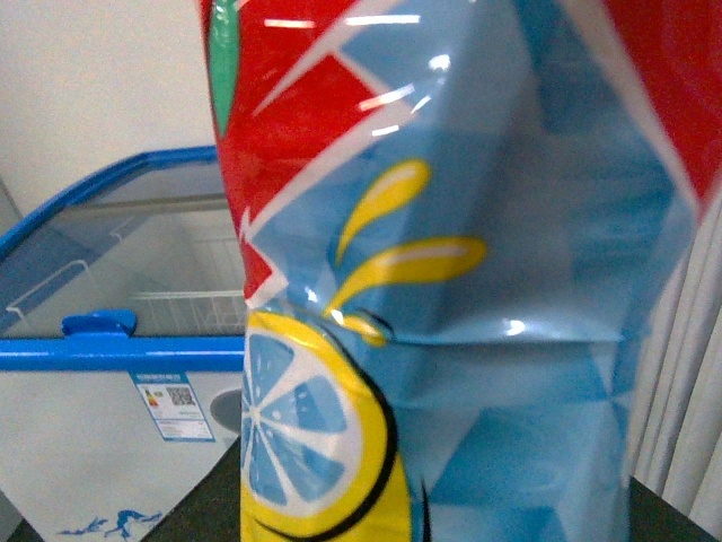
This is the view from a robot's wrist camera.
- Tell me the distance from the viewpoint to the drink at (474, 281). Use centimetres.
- around 7.0 cm
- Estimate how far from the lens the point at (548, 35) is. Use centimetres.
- around 6.1 cm
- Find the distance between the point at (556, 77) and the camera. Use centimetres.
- around 6.4 cm
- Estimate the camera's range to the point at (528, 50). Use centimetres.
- around 6.1 cm
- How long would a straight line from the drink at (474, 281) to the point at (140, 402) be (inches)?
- around 21.1 in
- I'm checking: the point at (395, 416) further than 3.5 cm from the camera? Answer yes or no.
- yes
